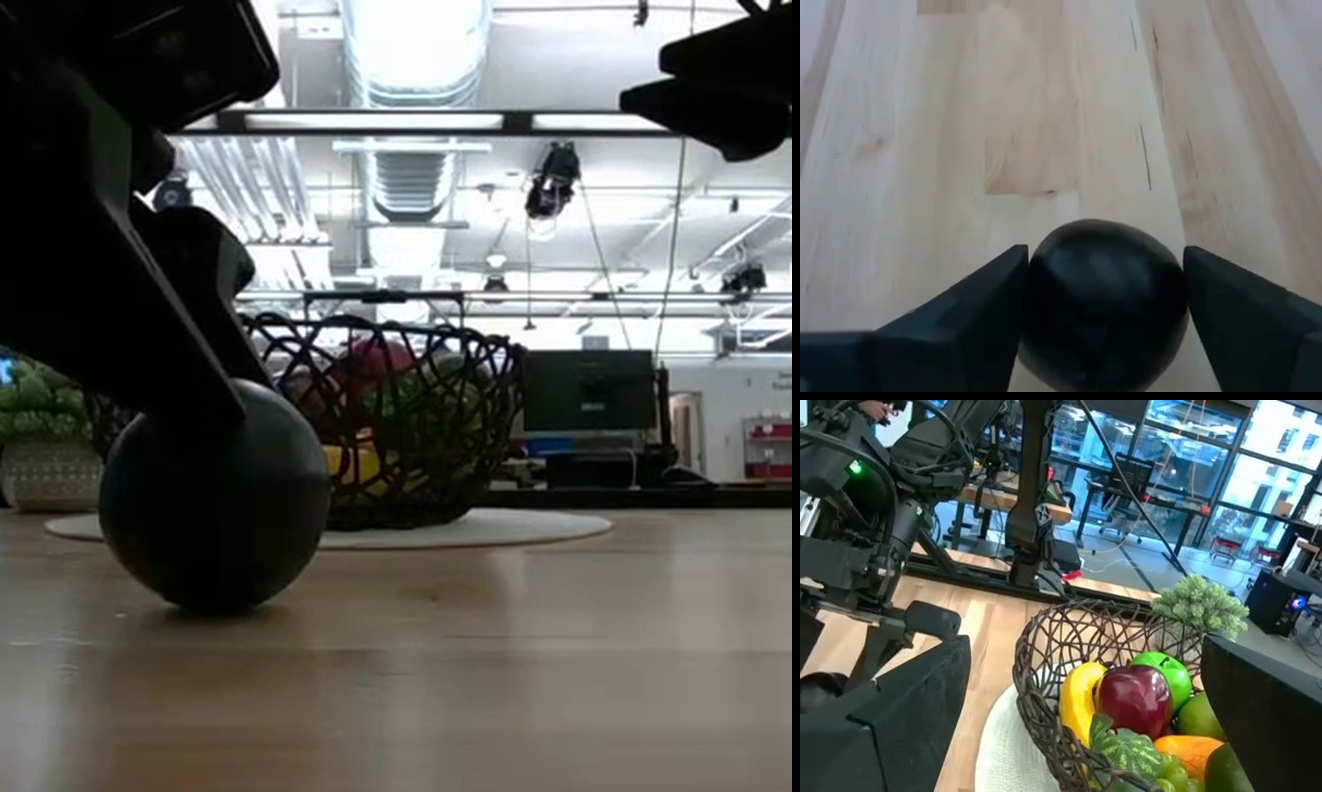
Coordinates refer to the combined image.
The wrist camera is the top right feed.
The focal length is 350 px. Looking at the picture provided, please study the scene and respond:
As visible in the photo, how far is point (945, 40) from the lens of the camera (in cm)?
20.2

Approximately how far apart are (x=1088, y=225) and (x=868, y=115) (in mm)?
139

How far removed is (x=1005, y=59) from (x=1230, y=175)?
0.133m

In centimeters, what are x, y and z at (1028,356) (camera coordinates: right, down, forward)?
(-0.9, 4.5, 9.8)

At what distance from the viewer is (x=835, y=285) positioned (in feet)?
0.478

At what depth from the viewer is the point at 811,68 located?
19.4cm

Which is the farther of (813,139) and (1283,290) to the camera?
(813,139)

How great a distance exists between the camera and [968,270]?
14.8 centimetres

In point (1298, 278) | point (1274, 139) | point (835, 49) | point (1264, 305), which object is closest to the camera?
point (1264, 305)

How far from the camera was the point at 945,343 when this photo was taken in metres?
0.053

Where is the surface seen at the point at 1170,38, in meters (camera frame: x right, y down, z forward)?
(0.063, -0.091, 0.201)

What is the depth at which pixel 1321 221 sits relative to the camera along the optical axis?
0.154m

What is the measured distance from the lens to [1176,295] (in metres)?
0.096

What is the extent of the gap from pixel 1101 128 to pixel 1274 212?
0.089m

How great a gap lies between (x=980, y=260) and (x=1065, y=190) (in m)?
0.048

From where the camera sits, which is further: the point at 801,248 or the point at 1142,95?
the point at 1142,95

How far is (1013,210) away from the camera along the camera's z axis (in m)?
0.159

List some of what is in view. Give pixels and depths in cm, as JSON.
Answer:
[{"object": "dark plum", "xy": [1104, 303], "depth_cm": 9.0}]
